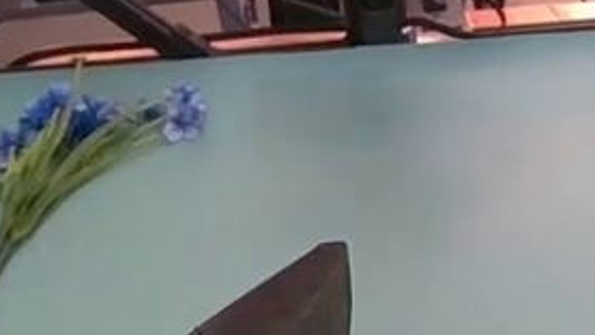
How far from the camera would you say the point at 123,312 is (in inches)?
15.23

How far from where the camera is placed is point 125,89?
1.954ft

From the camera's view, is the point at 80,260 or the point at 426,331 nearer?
the point at 426,331

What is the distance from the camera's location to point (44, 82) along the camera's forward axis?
61.8 cm

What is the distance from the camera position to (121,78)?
24.14 inches

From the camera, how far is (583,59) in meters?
0.557

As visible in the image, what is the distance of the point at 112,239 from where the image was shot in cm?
44.4

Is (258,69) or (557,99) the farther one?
(258,69)

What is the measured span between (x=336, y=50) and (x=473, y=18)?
12.9cm

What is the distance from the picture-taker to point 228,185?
1.560 feet

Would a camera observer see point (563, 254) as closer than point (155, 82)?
Yes

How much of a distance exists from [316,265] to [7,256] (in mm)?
390

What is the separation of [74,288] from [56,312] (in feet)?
0.057

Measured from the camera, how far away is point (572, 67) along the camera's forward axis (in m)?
0.548

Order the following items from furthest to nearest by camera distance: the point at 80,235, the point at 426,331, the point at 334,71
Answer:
the point at 334,71, the point at 80,235, the point at 426,331

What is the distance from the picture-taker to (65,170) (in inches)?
19.65

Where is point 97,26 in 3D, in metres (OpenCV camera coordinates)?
(-0.172, -0.125, 0.660)

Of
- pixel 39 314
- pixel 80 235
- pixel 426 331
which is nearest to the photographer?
pixel 426 331

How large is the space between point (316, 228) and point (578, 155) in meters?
0.180

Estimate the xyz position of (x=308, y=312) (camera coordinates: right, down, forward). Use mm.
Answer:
(2, 17, 82)

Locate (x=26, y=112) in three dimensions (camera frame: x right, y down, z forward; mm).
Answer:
(-194, -41, 556)

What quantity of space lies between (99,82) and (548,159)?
37.0cm

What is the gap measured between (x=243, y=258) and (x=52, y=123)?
0.206 m
